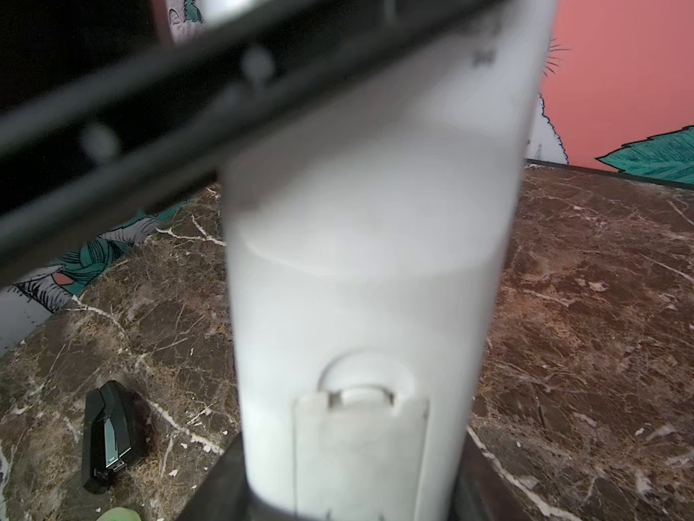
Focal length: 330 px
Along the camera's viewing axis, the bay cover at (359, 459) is 5.8 centimetres out.
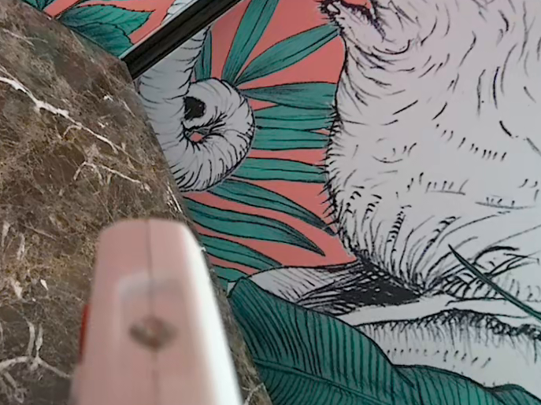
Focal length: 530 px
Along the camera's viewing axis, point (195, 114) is 83.2 centimetres out.
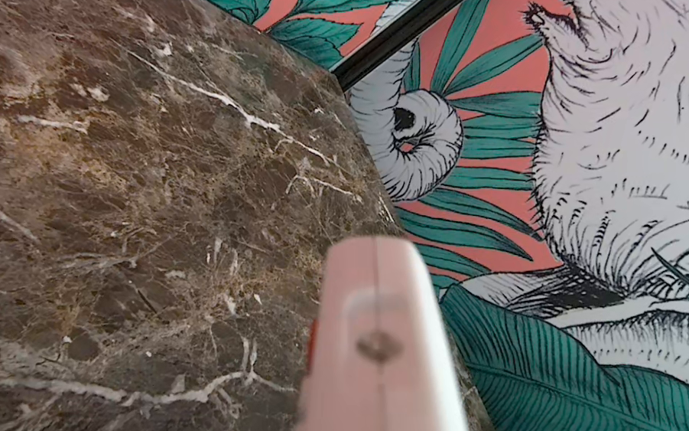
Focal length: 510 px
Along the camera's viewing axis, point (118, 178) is 34.4 centimetres out.
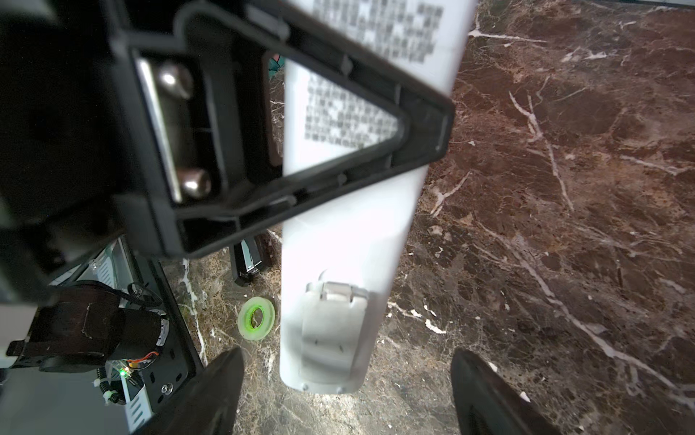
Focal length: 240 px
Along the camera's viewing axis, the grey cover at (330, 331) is 10.6 centimetres out.
